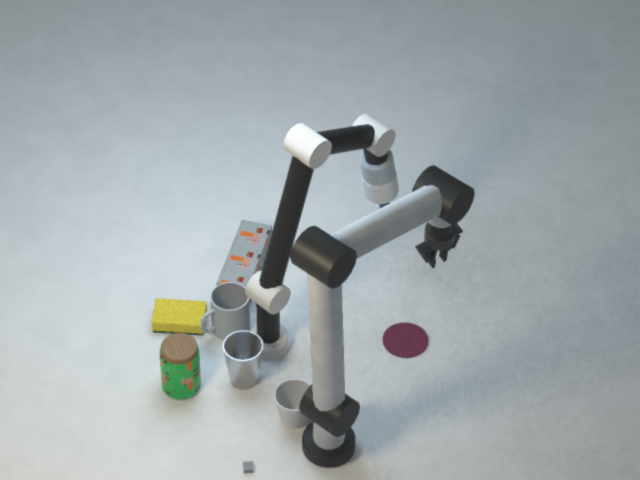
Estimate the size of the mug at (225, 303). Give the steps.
True span ~ 12.4 cm
Opposite edges: (225, 282), (225, 339)
Span in the image = 339 - 282 = 57 px
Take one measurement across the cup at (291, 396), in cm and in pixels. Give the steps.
True span ~ 10.3 cm
Opposite edges: (290, 428), (292, 379)
Span in the image = sqrt((292 - 290)**2 + (428 - 379)**2) = 49 px
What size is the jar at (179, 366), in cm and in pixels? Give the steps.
True span ~ 14.5 cm
Opposite edges: (178, 333), (181, 399)
Span in the image = sqrt((181 - 178)**2 + (399 - 333)**2) = 66 px
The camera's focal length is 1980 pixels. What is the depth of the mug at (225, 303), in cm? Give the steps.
Distance = focal length * true span / span in the image = 1980 * 12.4 / 57 = 430.7 cm
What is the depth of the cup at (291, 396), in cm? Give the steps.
Distance = focal length * true span / span in the image = 1980 * 10.3 / 49 = 416.2 cm
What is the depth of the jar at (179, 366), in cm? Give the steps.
Distance = focal length * true span / span in the image = 1980 * 14.5 / 66 = 435.0 cm
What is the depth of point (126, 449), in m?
4.119
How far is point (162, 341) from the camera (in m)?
4.159
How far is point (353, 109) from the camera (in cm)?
486.3
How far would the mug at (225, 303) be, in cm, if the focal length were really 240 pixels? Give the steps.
Distance = focal length * true span / span in the image = 240 * 12.4 / 57 = 52.2 cm
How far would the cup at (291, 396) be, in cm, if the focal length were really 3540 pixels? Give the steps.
Distance = focal length * true span / span in the image = 3540 * 10.3 / 49 = 744.1 cm
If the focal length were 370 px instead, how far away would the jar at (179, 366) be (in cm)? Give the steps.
Distance = focal length * true span / span in the image = 370 * 14.5 / 66 = 81.3 cm
